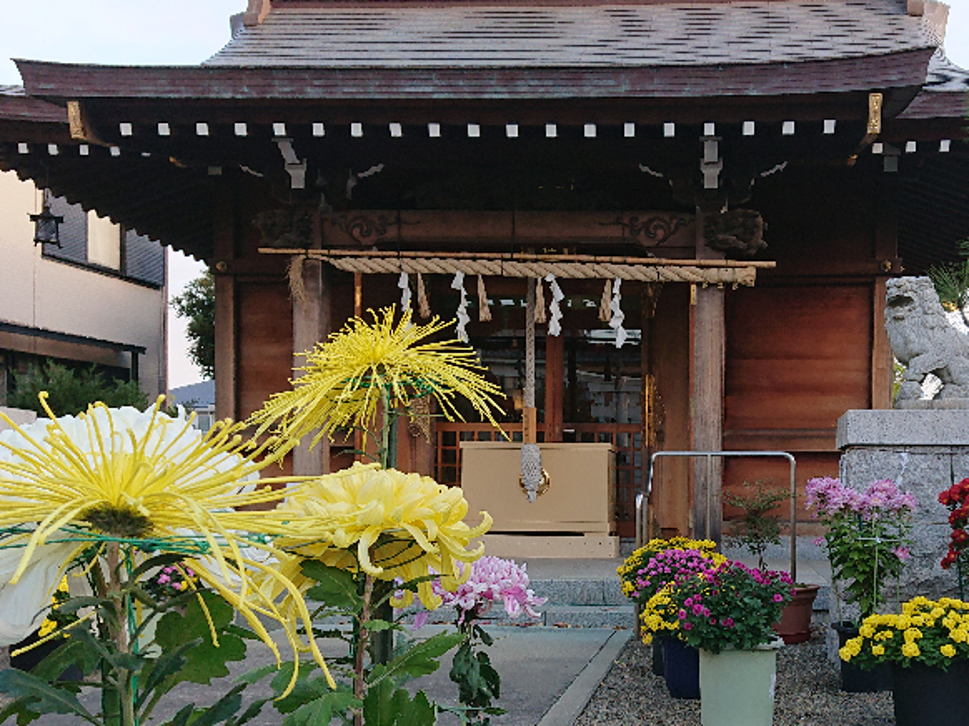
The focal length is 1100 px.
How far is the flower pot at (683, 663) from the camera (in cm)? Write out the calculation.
Endpoints: (676, 638), (678, 698)
True size ≈ 35.0 cm
Apparent size = √((678 - 676)² + (698 - 638)²) = 60 px
Depth = focal length × true size / apparent size = 1100 × 35.0 / 60 = 641.7 cm
